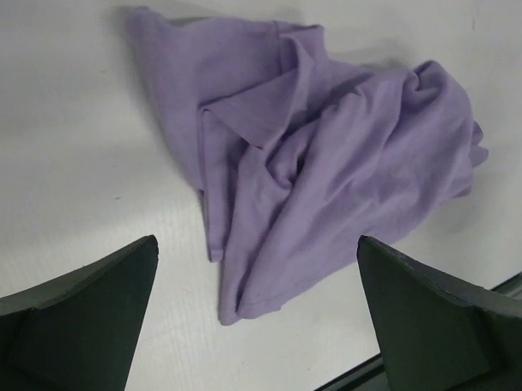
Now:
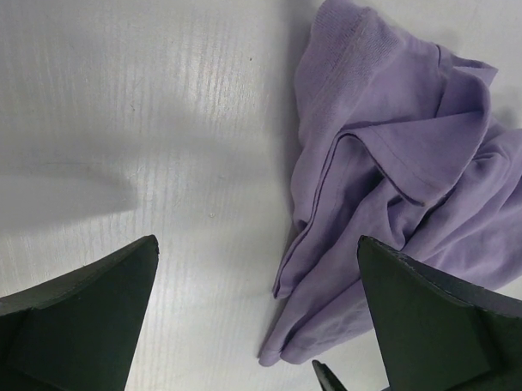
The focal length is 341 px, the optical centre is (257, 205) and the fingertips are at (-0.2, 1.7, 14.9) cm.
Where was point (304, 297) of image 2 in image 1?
[236, 256]
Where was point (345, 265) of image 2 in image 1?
[253, 218]
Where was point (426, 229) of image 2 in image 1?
[302, 170]
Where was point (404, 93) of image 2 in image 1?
[250, 65]
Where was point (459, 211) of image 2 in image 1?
[323, 148]
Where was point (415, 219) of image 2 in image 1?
[291, 164]
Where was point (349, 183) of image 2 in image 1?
[229, 149]
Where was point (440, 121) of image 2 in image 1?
[278, 80]
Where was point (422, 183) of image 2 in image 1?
[264, 131]
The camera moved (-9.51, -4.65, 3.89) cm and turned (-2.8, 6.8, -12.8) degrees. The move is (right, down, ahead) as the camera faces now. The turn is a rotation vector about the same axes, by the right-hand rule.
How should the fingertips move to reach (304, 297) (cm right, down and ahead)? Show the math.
Same point in image 1: (236, 256)
Lens distortion: small
Corrected for the turn = (236, 256) rotated by (2.8, -6.8, 12.8) degrees = (186, 229)
Shift in x = 186 - 304 = -118 px
Pixels from centre = 186 - 257 = -71 px
Depth = (focal length × move right - pixels from centre × move ahead) / shift = (341 × (-9.51) - (-71) × 3.89) / (-118) = (-3242.91 - (-276.19)) / (-118) = -2966.72 / (-118) = 25.1 cm
Right of the camera = (x - centre x) × depth / focal length = (304 - 257) × 25.1 / 341 = 3.5 cm
Down from the camera = (y - centre y) × depth / focal length = (297 - 205) × 25.1 / 341 = 6.8 cm
Offset = (right, down, depth) - fingertips = (3.5, 6.8, 25.1) - (-0.2, 1.7, 14.9) = (3.7, 5.1, 10.2) cm
Between the fingers? no
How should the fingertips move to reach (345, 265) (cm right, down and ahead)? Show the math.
Same point in image 1: (253, 218)
Lens distortion: small
Corrected for the turn = (253, 218) rotated by (2.8, -6.8, 12.8) degrees = (212, 196)
Shift in x = 212 - 345 = -133 px
Pixels from centre = 212 - 257 = -45 px
Depth = (focal length × move right - pixels from centre × move ahead) / shift = (341 × (-9.51) - (-45) × 3.89) / (-133) = (-3242.91 - (-175.05)) / (-133) = -3067.86 / (-133) = 23.1 cm
Right of the camera = (x - centre x) × depth / focal length = (345 - 257) × 23.1 / 341 = 6.0 cm
Down from the camera = (y - centre y) × depth / focal length = (265 - 205) × 23.1 / 341 = 4.1 cm
Offset = (right, down, depth) - fingertips = (6.0, 4.1, 23.1) - (-0.2, 1.7, 14.9) = (6.2, 2.4, 8.2) cm
Between the fingers? no
